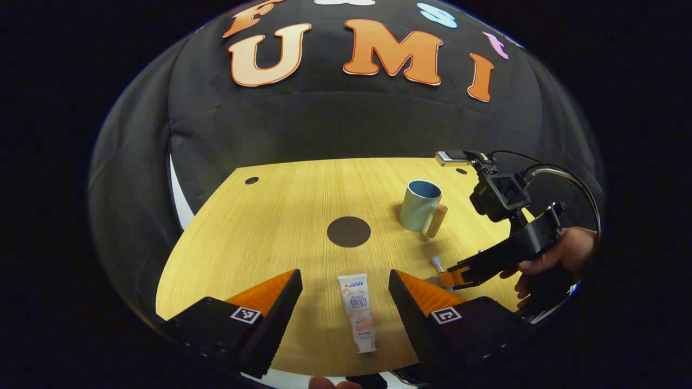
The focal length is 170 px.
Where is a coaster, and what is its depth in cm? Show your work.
Location: (348, 232)
Edges: (326, 232), (371, 232)
Apparent size = 371 - 326 = 45 px
True size ≈ 10.0 cm
Distance = focal length * true size / apparent size = 170 * 10.0 / 45 = 37.8 cm
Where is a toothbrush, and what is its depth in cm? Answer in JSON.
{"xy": [437, 263], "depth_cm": 28.5}
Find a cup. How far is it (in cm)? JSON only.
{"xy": [418, 205], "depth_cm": 32.6}
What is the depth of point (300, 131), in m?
0.594
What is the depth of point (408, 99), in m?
0.517
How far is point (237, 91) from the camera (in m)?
0.424
